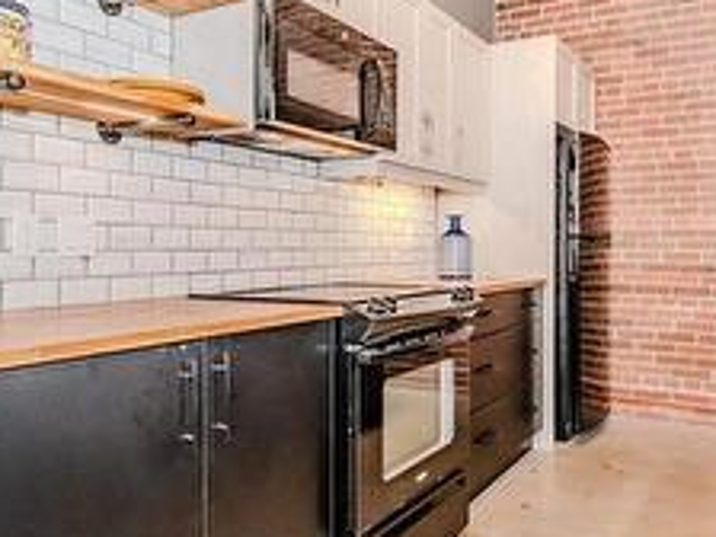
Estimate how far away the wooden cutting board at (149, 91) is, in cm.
184.8
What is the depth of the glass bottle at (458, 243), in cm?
399.2
